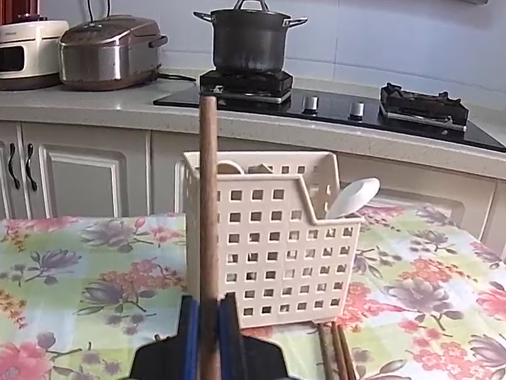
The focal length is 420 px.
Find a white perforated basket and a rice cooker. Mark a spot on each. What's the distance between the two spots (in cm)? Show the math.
White perforated basket: at (284, 260), depth ≈ 34.8 cm
Rice cooker: at (26, 47), depth ≈ 116.4 cm
Gap in the image plane ≈ 83.2 cm
Depth gap = 116.4 - 34.8 = 81.6 cm
Total distance = sqrt(gap in the image plane^2 + depth gap^2) = sqrt(83.2^2 + 81.6^2) = 116.5 cm
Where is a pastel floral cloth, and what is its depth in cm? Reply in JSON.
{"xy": [19, 318], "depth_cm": 37.5}
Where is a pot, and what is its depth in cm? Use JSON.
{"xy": [250, 38], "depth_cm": 96.8}
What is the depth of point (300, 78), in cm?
130.6
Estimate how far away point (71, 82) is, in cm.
114.1
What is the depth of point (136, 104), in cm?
94.5
